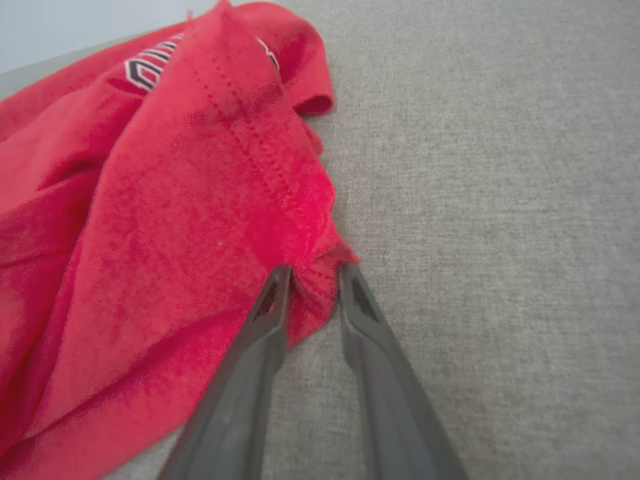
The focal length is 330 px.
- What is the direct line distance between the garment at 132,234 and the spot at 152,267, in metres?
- Around 0.012 m, point to point.
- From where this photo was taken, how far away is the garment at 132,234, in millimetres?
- Estimated at 102 mm.
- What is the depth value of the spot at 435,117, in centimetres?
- The spot at 435,117 sits about 13.9 cm away.
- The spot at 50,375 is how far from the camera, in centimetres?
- The spot at 50,375 sits about 10.1 cm away.
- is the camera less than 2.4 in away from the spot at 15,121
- no
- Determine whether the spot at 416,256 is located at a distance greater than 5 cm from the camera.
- yes
